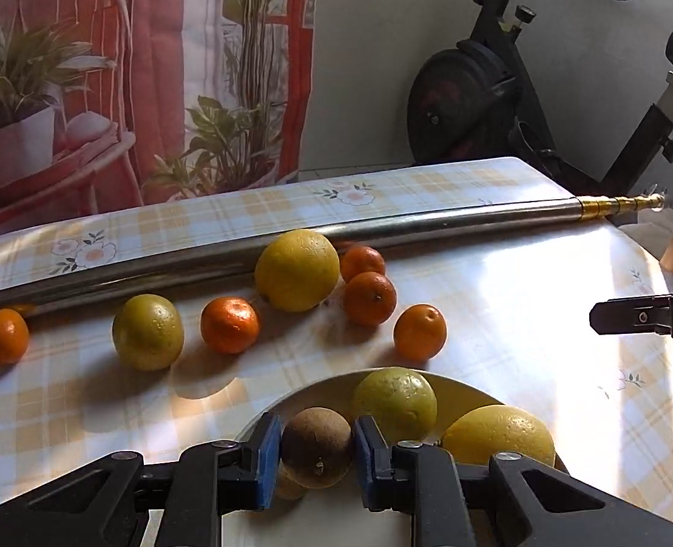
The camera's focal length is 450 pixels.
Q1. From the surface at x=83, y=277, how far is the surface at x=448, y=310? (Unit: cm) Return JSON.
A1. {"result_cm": 28.1}

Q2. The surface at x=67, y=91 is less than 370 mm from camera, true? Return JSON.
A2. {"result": false}

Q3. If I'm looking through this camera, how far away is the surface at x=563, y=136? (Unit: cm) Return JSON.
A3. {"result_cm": 122.0}

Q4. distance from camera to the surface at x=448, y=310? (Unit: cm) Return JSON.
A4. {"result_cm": 35.4}

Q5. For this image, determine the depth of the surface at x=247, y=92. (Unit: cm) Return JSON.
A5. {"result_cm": 86.3}

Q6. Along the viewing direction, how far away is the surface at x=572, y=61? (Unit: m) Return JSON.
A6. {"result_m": 1.130}

